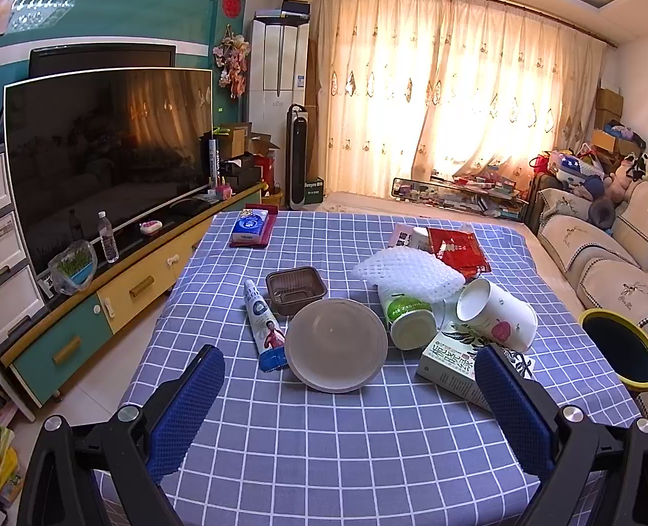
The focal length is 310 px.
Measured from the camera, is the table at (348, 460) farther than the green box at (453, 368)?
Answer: No.
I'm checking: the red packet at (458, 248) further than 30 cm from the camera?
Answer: Yes.
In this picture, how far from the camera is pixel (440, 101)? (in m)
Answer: 2.464 m.
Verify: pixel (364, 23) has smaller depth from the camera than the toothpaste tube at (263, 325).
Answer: No.
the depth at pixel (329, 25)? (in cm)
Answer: 235.4 cm.
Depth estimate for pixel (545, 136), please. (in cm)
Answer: 221.7 cm.
